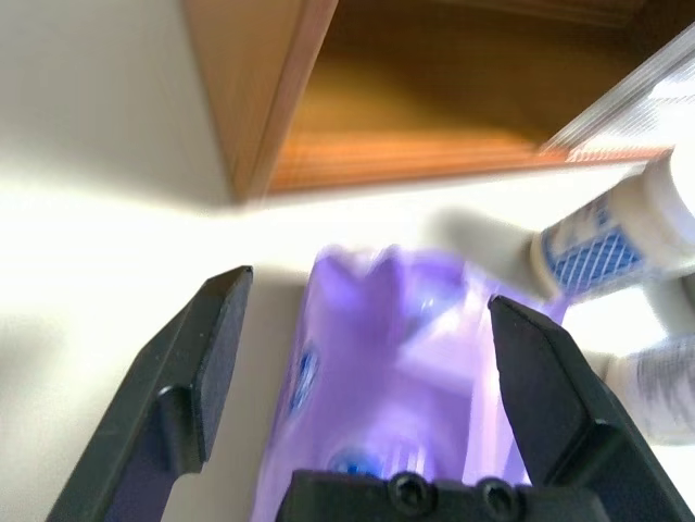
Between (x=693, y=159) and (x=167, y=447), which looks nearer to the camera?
(x=167, y=447)

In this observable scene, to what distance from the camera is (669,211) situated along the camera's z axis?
0.19 meters

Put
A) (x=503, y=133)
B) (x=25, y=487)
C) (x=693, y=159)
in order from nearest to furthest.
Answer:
1. (x=25, y=487)
2. (x=693, y=159)
3. (x=503, y=133)

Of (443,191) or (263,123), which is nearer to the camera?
(263,123)

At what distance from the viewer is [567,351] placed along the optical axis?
0.272 feet

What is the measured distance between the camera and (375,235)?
0.738 ft

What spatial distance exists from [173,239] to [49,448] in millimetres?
89

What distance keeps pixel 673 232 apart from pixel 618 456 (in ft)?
0.54

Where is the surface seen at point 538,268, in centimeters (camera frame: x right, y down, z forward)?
(11.4, 0.3, 25.4)

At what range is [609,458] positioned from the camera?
0.07 metres

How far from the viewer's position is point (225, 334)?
0.09 meters

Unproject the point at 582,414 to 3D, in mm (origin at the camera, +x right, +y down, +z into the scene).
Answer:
(40, 26, 71)

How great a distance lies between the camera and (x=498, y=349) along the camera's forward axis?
0.11 metres

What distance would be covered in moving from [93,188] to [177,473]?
0.15 meters

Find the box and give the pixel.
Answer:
(403, 359)

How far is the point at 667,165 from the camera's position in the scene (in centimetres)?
19.2

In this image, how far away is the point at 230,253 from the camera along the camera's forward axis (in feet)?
0.64

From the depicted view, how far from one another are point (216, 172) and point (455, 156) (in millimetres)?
132
